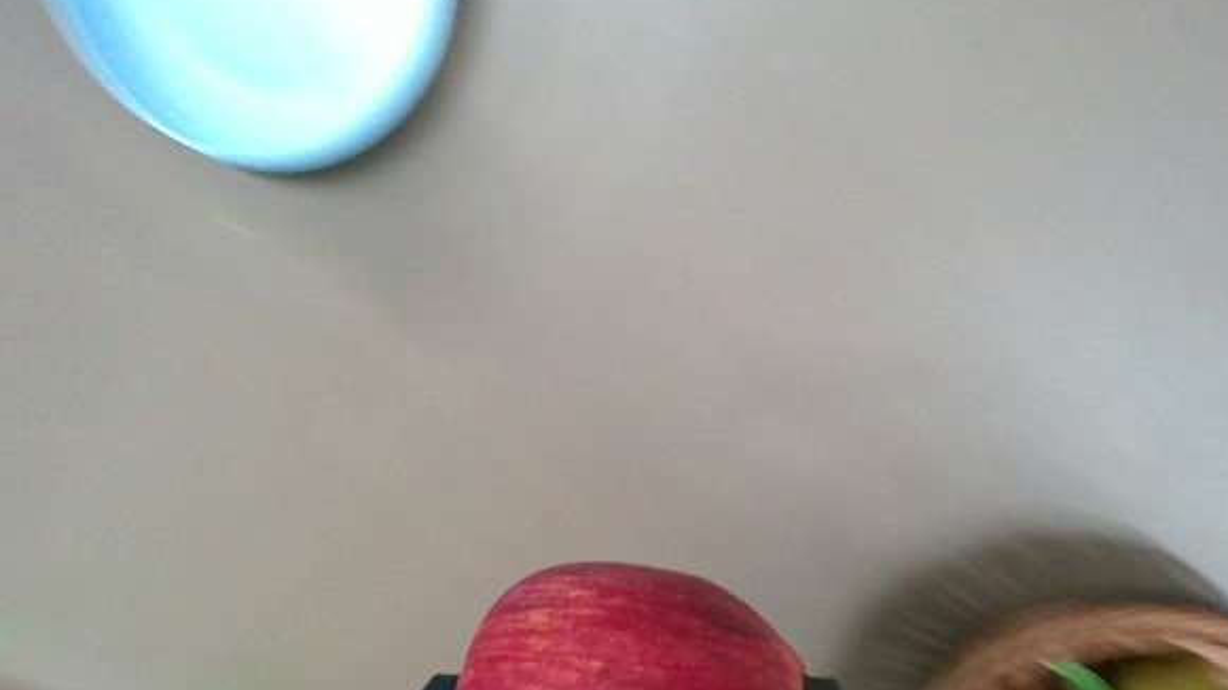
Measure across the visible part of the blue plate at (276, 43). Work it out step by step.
Actual size ~ 18.2 cm
Opposite edges: (73, 44), (445, 44)
Size in pixels = 445 - 73 = 372 px
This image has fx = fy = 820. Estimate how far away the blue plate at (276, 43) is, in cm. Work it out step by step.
Distance from the camera = focal length * actual size / size in pixels = 820 * 18.2 / 372 = 40.1 cm
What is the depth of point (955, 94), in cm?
38.4
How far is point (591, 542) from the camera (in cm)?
47.2
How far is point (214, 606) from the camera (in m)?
0.513
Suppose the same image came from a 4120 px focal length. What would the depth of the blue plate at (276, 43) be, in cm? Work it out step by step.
Distance from the camera = focal length * actual size / size in pixels = 4120 * 18.2 / 372 = 201.6 cm
